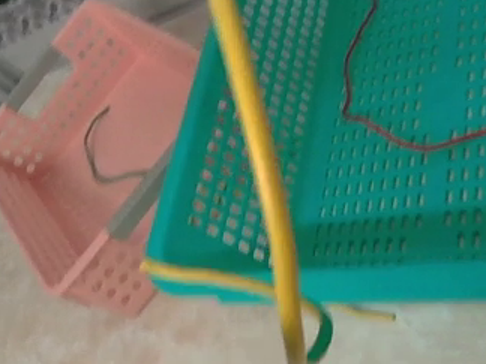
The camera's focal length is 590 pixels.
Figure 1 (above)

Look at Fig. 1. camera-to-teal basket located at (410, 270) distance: 238 mm
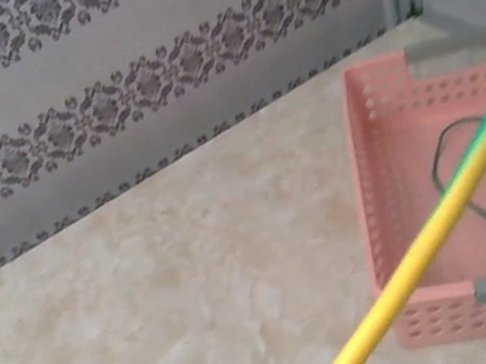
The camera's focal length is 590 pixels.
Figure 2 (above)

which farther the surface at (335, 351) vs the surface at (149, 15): The surface at (149, 15)
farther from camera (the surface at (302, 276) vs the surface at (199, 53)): The surface at (199, 53)
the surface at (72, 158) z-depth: 721 mm
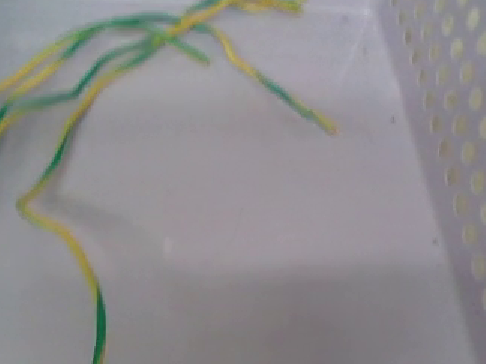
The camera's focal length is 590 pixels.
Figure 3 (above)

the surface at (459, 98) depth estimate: 247 mm
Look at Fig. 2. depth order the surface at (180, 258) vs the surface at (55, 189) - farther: The surface at (55, 189)
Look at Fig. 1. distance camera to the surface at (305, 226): 415 mm
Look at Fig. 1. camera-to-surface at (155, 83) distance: 631 mm
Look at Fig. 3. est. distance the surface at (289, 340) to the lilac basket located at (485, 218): 88 mm
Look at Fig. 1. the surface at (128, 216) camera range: 413 mm
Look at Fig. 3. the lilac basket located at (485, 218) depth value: 221 mm
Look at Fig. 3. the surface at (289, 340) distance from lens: 218 mm
